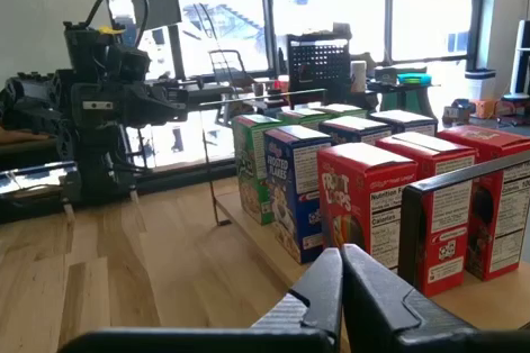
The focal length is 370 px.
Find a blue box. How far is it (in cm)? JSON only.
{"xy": [295, 143], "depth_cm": 31.5}
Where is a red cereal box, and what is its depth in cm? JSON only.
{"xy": [440, 156], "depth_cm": 26.6}
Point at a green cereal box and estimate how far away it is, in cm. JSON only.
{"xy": [250, 126], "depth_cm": 40.3}
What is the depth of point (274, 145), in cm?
34.7
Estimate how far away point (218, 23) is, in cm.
359.3
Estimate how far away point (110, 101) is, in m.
0.504
